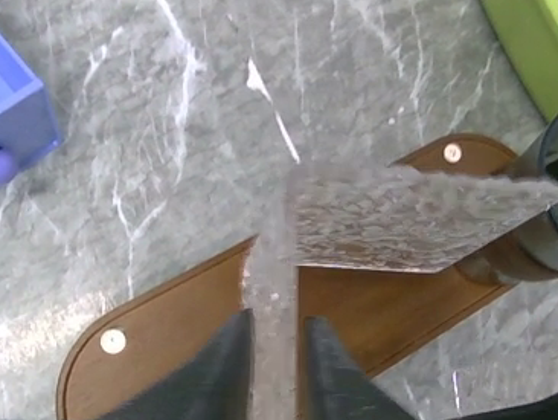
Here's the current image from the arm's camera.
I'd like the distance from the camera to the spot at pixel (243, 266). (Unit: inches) 12.6 inches
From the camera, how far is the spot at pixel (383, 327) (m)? 0.332 metres
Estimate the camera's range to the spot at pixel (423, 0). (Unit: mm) 413 millimetres
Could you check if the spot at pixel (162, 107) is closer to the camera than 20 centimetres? no
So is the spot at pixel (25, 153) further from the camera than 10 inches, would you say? yes
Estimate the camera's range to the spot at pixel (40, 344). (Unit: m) 0.318 metres
